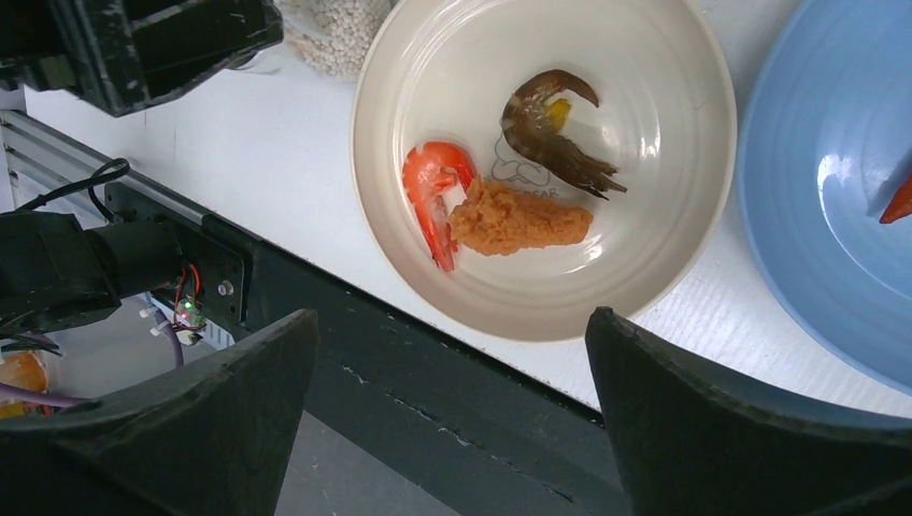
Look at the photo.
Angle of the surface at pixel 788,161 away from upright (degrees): 61
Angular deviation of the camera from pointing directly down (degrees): 32
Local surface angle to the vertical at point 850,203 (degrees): 86
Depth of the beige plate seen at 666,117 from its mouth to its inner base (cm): 2
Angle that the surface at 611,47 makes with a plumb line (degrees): 88
